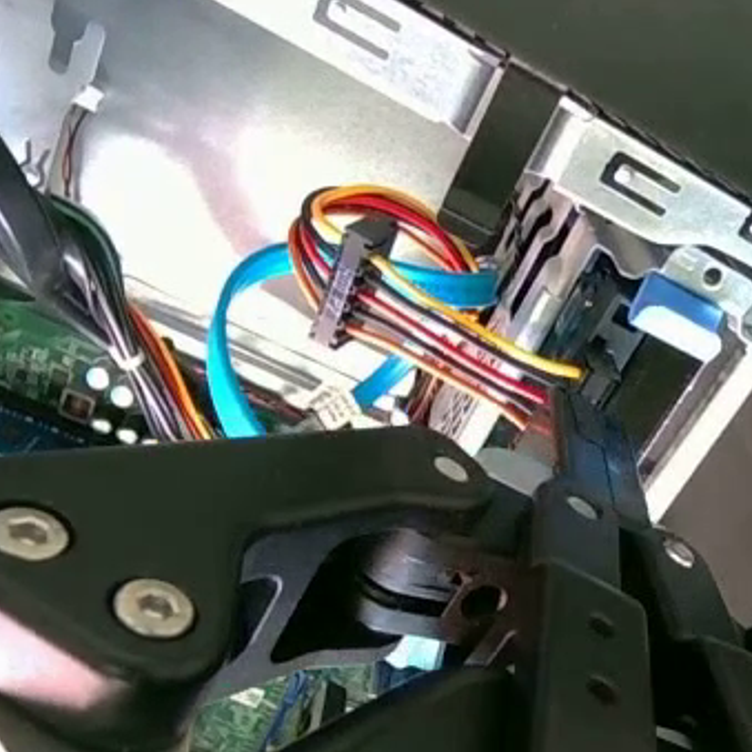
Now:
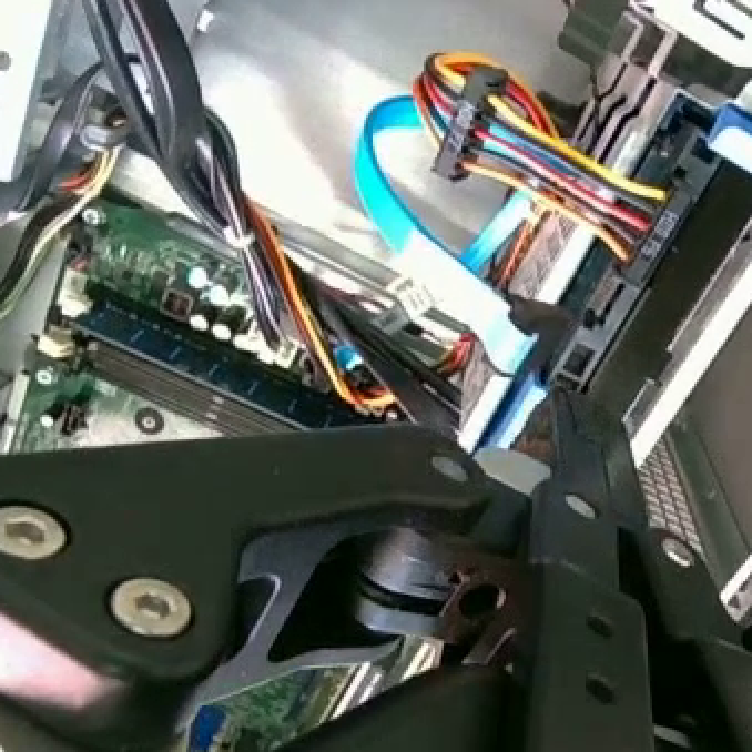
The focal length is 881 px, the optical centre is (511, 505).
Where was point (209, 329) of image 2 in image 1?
[114, 432]
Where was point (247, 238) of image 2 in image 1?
[135, 358]
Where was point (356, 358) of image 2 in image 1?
hidden
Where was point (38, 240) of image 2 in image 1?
out of view
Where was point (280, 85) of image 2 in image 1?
[183, 167]
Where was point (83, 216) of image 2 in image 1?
out of view
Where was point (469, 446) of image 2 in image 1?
hidden
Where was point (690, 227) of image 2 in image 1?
[615, 399]
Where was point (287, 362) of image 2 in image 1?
hidden
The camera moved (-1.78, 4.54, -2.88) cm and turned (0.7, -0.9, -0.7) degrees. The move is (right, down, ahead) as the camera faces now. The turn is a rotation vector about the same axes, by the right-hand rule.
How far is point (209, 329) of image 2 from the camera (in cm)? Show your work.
Same point in image 1: (114, 432)
Lens distortion: small
With the camera's turn undone = (114, 432) rotated by (-0.7, 0.9, 0.7) degrees = (132, 439)
Disparity in y = 439 - 329 = 110 px
Pixels from centre = 439 - 505 = -66 px
Depth = (focal length * move down - pixels from centre * move ahead) / disparity = (881 * 4.54 - (-66) * (-2.88)) / 110 = (3999.74 - 190.08) / 110 = 3809.66 / 110 = 34.6 cm
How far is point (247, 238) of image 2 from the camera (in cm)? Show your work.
Same point in image 1: (135, 358)
Lens distortion: small
With the camera's turn undone = (135, 358) rotated by (-0.7, 0.9, 0.7) degrees = (154, 366)
Disparity in y = 366 - 238 = 128 px
Pixels from centre = 366 - 505 = -139 px
Depth = (focal length * move down - pixels from centre * move ahead) / disparity = (881 * 4.54 - (-139) * (-2.88)) / 128 = (3999.74 - 400.32) / 128 = 3599.42 / 128 = 28.1 cm
